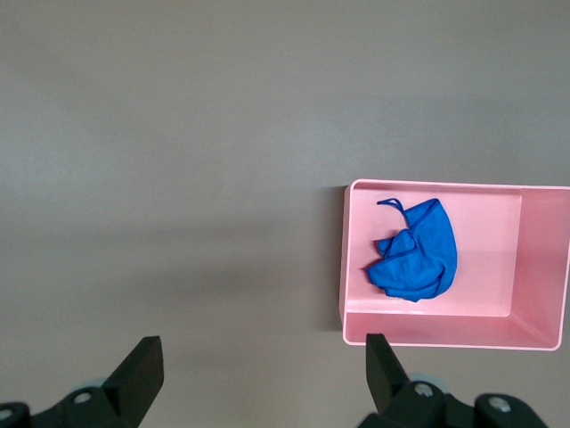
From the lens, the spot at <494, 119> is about 22.6 inches away.
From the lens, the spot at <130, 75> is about 22.4 inches away.
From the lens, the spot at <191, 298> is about 23.8 inches away.
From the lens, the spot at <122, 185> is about 23.1 inches away.
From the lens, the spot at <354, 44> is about 22.1 inches away.
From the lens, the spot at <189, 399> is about 24.6 inches away.
